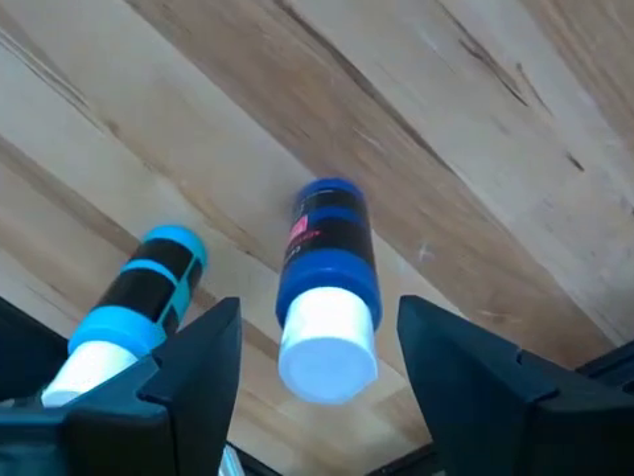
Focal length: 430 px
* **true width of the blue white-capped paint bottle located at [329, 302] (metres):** 0.030
